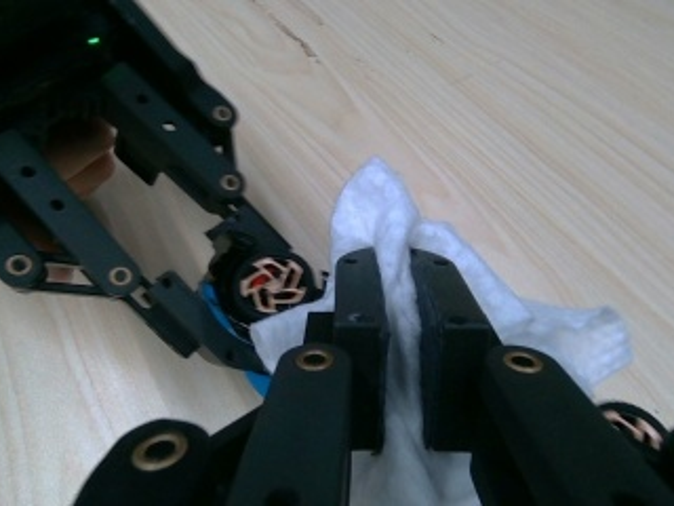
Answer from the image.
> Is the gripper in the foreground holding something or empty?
It is holding a soft, crumpled piece of material between its jaws.
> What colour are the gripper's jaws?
black
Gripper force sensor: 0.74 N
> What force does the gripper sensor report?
0.74 N
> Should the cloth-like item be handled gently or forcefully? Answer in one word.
Gently
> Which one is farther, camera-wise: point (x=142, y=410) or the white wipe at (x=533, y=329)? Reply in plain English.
Of the pair point (x=142, y=410) and the white wipe at (x=533, y=329), the one farther out is point (x=142, y=410).
